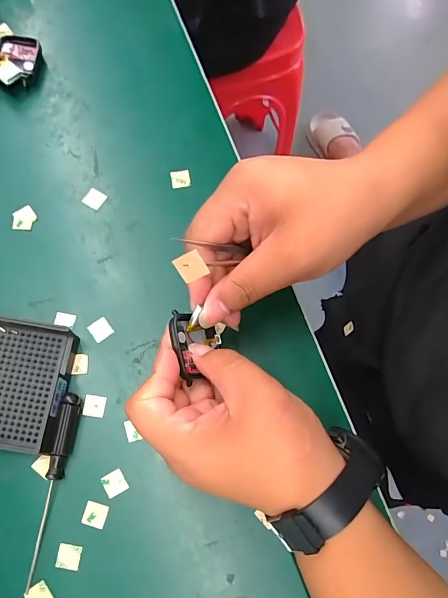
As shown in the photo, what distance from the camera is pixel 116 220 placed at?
31.4 centimetres

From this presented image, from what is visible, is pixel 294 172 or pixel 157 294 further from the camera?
pixel 157 294

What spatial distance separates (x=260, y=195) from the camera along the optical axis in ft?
0.713

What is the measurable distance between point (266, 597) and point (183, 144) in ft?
1.180

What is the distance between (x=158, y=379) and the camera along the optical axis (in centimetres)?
20.1

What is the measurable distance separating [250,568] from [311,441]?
0.113m

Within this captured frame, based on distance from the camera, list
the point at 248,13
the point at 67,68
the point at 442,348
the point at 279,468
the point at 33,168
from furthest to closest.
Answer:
the point at 248,13 → the point at 67,68 → the point at 33,168 → the point at 442,348 → the point at 279,468

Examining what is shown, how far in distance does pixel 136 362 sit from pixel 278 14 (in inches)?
28.08

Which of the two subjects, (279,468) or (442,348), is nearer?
(279,468)

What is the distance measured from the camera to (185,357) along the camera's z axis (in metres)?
0.230

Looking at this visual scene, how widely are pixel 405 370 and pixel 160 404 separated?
0.216 meters

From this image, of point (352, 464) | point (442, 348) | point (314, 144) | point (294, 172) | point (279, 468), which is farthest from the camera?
point (314, 144)

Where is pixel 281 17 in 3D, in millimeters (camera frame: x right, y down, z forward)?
(89, -449, 771)

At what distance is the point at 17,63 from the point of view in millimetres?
359

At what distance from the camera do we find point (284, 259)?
0.220m

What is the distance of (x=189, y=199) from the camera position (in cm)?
33.1

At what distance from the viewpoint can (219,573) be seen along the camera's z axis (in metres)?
0.207

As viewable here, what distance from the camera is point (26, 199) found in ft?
1.034

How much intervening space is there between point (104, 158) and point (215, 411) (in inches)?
9.72

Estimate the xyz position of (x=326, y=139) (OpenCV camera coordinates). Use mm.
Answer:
(304, -446, 1315)

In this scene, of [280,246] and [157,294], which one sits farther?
[157,294]

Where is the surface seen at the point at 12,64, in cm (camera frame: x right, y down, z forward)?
(-18.3, -18.6, 35.1)

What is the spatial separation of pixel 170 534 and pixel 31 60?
413 millimetres
